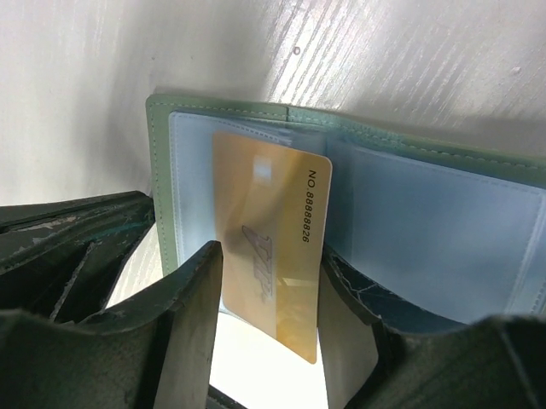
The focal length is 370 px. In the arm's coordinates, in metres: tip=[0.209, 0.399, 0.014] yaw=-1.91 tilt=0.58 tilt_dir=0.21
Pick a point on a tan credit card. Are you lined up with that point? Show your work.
Tan credit card: pixel (272, 178)
Going straight down, the gripper lands at: (265, 247)
Error right in the picture ~ 0.005 m
Error up in the picture ~ 0.033 m
Picture right, in the arm's axes = (cos(yaw), sin(yaw)) = (cos(-1.91), sin(-1.91)) = (-0.333, -0.943)
Picture up, in the arm's axes = (-sin(yaw), cos(yaw)) = (0.943, -0.333)
Move = error right * picture right + error up * picture up = 0.005 * (-0.333, -0.943) + 0.033 * (0.943, -0.333) = (0.029, -0.016) m
Goal = tip + move = (0.209, 0.399) + (0.029, -0.016) = (0.238, 0.383) m
Distance to move = sqrt(0.029**2 + (-0.016)**2) = 0.033 m
Lined up (within 0.02 m)? 0.033 >= 0.02, so no
